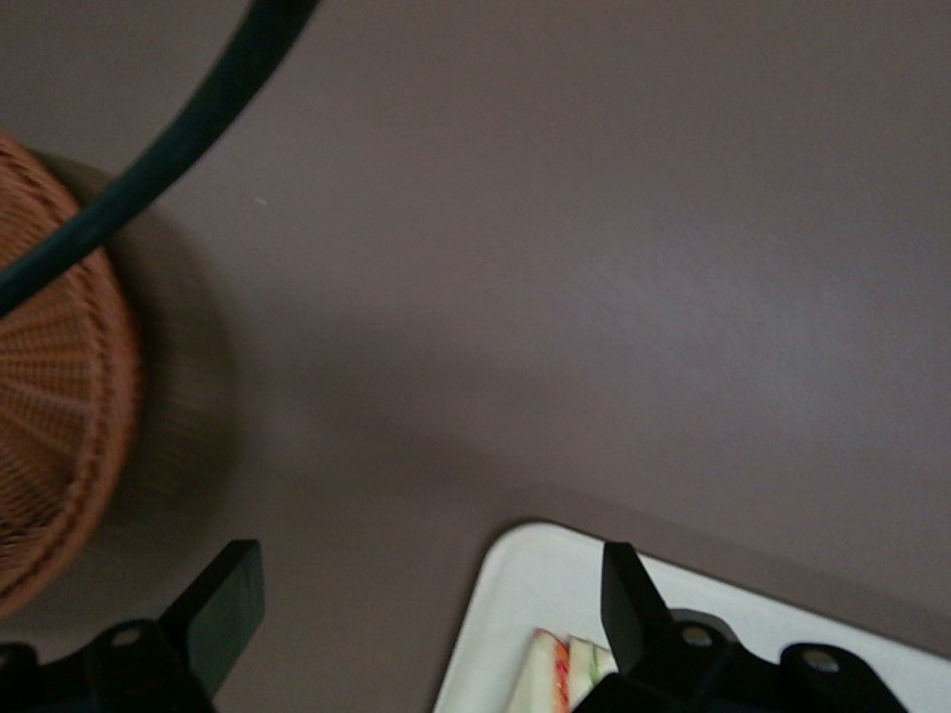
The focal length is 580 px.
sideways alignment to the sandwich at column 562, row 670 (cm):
right by 6.0
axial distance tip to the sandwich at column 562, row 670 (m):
0.141
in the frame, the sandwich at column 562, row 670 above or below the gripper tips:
below
